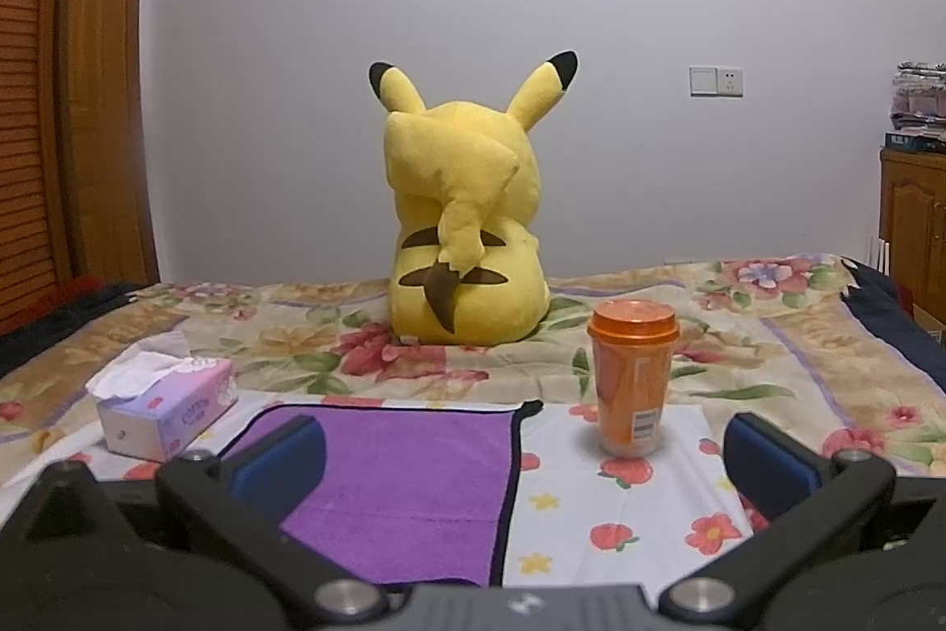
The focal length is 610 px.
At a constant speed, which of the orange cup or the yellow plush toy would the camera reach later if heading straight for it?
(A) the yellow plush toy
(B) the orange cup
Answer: A
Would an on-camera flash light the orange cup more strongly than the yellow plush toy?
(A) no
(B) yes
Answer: B
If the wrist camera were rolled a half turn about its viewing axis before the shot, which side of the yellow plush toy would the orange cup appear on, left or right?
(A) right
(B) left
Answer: B
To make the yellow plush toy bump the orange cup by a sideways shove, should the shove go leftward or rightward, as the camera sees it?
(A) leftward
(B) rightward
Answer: B
